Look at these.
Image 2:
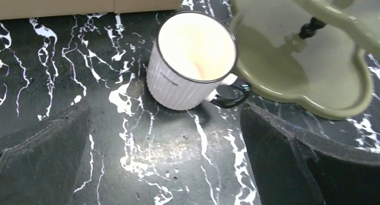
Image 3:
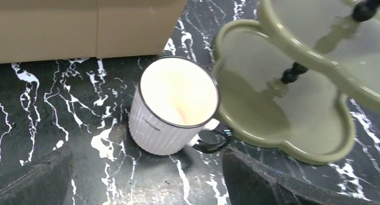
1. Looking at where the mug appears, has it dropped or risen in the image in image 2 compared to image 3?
risen
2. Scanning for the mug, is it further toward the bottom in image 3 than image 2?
yes
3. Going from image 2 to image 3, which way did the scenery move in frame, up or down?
down
